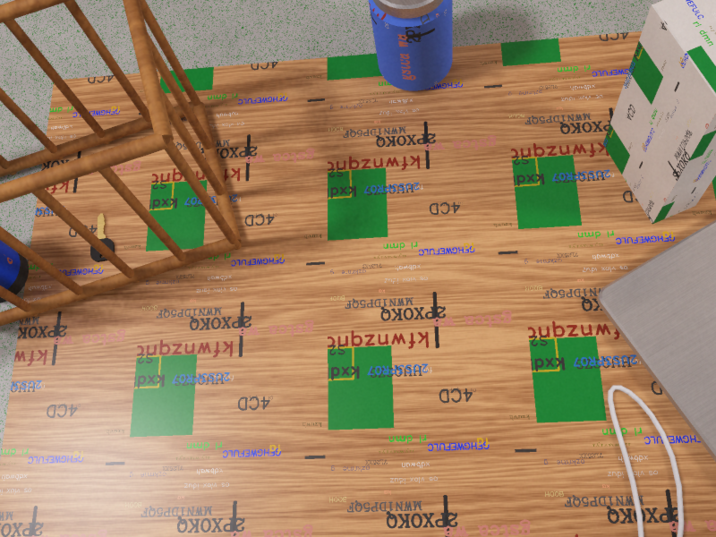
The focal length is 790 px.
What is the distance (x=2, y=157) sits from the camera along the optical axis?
2.316 feet

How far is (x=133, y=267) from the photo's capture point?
681 millimetres

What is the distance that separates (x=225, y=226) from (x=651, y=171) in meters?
0.333

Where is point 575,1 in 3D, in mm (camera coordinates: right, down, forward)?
(199, -244, 725)

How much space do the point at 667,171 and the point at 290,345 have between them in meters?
0.316

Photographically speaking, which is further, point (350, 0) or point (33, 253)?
point (350, 0)

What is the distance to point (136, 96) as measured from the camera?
0.682 m

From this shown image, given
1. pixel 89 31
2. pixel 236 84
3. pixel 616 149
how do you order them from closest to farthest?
pixel 89 31 < pixel 616 149 < pixel 236 84

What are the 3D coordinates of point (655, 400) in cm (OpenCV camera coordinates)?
(22.2, 9.9, 59.2)

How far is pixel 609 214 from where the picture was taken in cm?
64.8

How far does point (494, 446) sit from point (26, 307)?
0.396 meters

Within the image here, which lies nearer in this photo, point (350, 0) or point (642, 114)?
point (642, 114)

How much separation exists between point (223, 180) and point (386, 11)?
200mm

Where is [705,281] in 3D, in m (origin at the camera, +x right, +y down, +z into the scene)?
(0.266, 0.010, 0.608)

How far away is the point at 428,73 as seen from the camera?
2.241 ft

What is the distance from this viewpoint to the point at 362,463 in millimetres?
601

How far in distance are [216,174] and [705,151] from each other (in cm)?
39.0

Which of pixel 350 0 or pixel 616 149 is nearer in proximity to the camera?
pixel 616 149

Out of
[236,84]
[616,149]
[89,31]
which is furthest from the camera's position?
[236,84]

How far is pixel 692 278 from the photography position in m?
0.610

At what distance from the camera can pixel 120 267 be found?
0.641 m

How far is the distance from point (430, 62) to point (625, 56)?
0.178 m

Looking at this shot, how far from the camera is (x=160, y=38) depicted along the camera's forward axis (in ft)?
2.052
